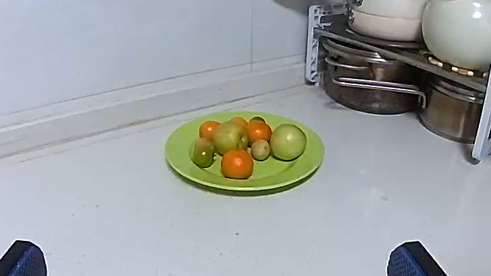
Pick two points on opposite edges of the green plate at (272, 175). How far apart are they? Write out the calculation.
True size ≈ 22.0 cm
Edge pixels: (165, 152), (323, 152)
Apparent size = 323 - 165 = 158 px
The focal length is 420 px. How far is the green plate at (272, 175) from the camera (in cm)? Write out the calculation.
Depth = focal length × true size / apparent size = 420 × 22.0 / 158 = 58.5 cm
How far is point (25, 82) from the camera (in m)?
0.59
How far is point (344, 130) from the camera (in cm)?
66.4
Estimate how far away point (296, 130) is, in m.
0.56
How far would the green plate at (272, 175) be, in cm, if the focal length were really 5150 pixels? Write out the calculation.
Depth = focal length × true size / apparent size = 5150 × 22.0 / 158 = 717.1 cm
